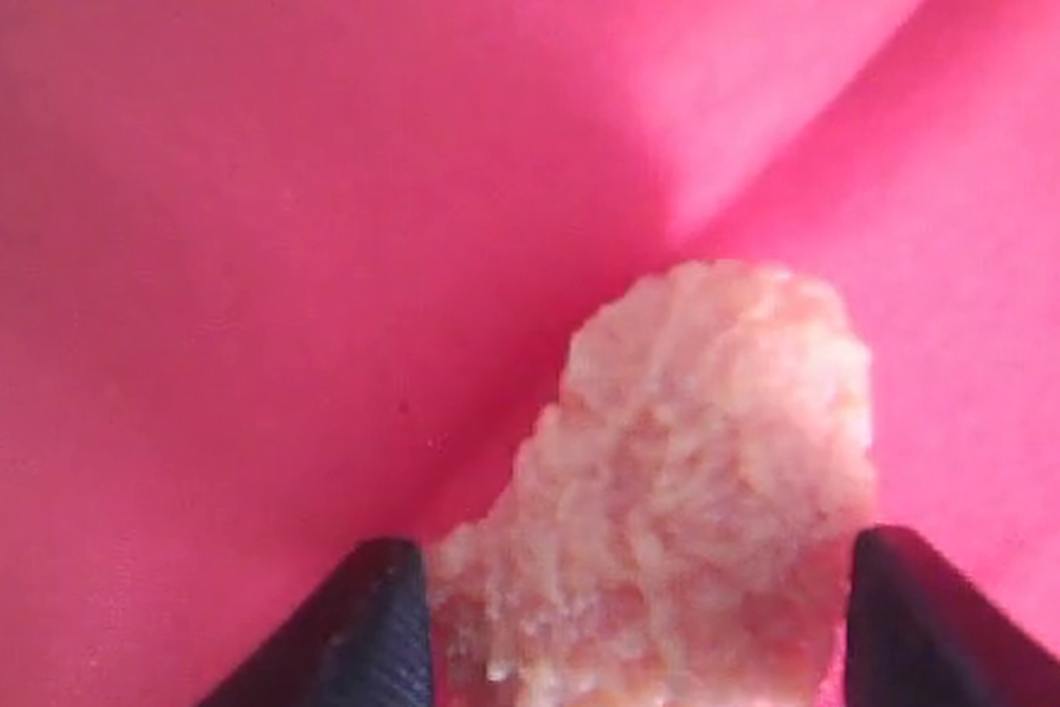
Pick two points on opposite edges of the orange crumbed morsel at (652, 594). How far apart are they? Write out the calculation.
Real size ≈ 4.0 cm
Edge pixels: (451, 537), (833, 645)
Size in pixels = sqrt((833 - 451)^2 + (645 - 537)^2) = 397 px
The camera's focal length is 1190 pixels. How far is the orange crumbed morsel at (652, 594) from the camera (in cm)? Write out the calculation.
Depth = focal length * real size / size in pixels = 1190 * 4.0 / 397 = 12.0 cm
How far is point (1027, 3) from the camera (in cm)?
13.4
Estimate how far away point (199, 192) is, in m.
0.134
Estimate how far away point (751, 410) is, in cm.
11.6
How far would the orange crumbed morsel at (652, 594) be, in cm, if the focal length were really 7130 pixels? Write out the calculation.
Depth = focal length * real size / size in pixels = 7130 * 4.0 / 397 = 71.8 cm
